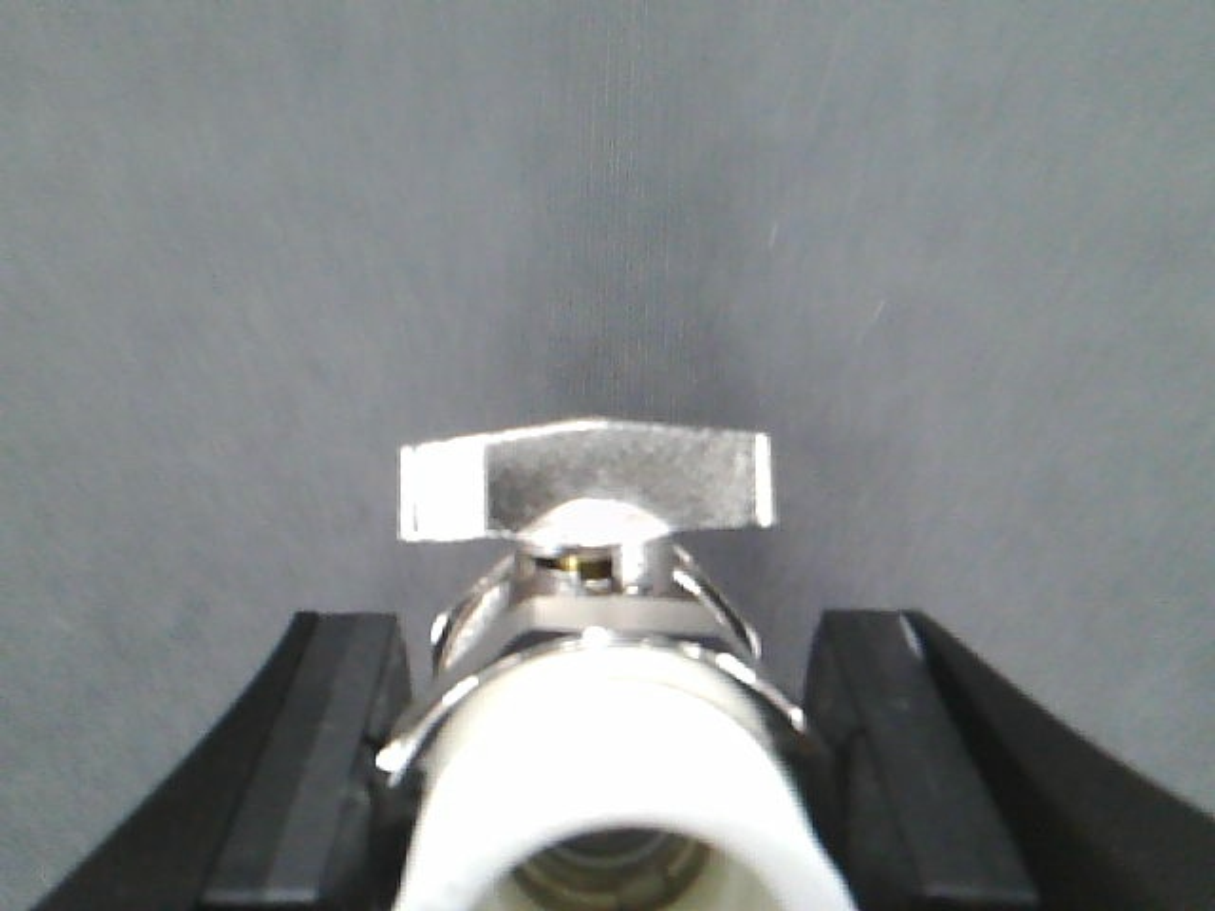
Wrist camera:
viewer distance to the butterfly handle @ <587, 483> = 10.9 cm.
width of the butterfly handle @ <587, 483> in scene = 1.5 cm.
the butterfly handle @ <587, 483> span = 4.8 cm.
